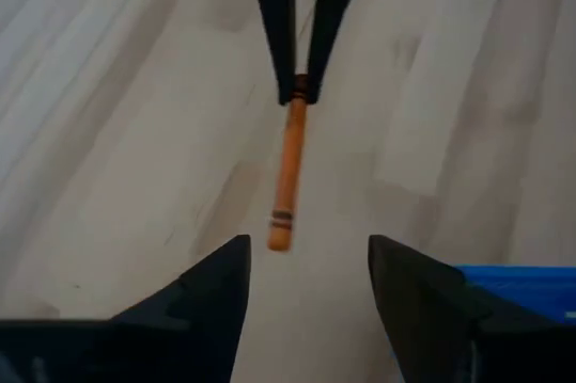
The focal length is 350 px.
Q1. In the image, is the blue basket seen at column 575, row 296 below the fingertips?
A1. yes

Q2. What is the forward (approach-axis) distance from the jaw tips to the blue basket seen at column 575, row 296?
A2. about 5 centimeters

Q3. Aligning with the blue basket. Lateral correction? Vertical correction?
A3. 13 centimeters right, 5 centimeters down

